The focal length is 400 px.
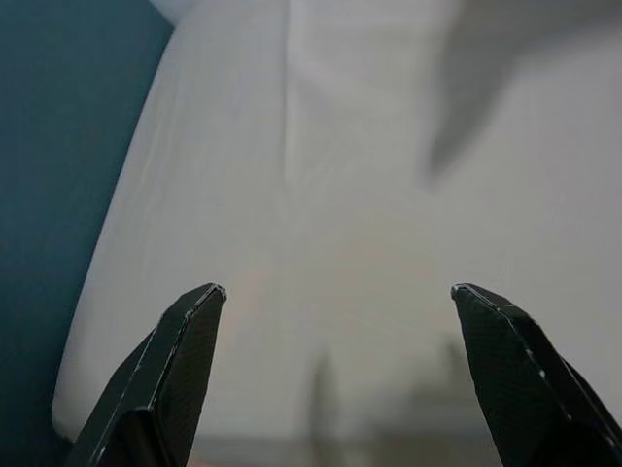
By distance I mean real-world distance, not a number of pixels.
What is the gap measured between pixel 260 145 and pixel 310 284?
0.662 feet

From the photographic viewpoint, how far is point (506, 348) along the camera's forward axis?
0.275 ft

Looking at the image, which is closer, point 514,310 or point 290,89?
point 514,310

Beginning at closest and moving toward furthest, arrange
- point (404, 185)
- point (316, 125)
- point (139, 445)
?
1. point (139, 445)
2. point (404, 185)
3. point (316, 125)

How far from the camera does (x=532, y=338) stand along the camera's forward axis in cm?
8.0

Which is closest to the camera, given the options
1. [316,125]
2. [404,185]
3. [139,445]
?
[139,445]

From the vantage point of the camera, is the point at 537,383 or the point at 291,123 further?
the point at 291,123

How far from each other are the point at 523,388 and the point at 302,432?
0.663ft

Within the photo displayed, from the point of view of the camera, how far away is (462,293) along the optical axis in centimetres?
11.2

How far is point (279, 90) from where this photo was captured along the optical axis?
44.9 centimetres

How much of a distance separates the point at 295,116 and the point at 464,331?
342mm

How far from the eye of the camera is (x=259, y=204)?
383 mm

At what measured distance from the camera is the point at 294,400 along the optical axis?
254mm

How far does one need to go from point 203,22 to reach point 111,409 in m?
0.891

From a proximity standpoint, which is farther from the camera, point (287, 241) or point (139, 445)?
point (287, 241)

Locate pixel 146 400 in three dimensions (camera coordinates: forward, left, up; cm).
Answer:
(6.7, 2.8, -2.8)

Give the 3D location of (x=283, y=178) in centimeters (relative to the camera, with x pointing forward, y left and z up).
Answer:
(37.8, 2.9, 5.1)

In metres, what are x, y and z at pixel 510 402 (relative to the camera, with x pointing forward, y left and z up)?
(0.082, -0.041, -0.036)

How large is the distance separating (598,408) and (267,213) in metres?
0.318

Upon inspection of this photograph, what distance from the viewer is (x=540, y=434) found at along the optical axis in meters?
0.071

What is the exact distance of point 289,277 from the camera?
297mm

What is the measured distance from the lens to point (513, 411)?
0.265 ft
